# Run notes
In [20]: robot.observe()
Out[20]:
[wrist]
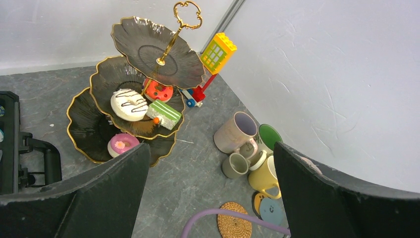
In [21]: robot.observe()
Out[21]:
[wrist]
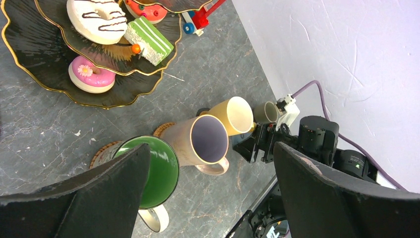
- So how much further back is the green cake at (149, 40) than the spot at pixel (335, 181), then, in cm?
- Roughly 22.5 cm.
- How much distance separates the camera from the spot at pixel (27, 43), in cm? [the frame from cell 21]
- The camera is 30.9 cm from the spot at pixel (27, 43).
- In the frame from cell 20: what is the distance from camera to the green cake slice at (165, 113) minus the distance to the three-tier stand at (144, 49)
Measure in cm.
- Close to 6.1 cm.
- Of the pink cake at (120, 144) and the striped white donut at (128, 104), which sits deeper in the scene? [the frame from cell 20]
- It would be the pink cake.
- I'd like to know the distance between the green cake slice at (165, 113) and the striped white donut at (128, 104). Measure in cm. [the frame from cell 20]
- approx 7.7 cm
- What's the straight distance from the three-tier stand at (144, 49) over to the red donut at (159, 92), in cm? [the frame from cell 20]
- I get 10.9 cm.
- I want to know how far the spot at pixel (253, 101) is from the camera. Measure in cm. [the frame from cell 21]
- 68.0 cm.
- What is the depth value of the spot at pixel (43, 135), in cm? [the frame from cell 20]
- That's 43.2 cm.
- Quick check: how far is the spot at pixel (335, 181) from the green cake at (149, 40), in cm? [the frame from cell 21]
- Close to 29.7 cm.
